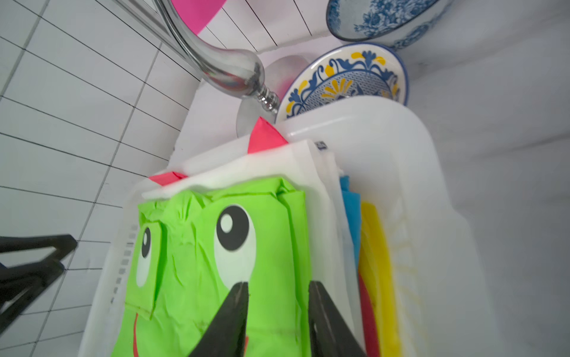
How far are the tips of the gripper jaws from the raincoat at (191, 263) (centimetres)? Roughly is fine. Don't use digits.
Ten centimetres.
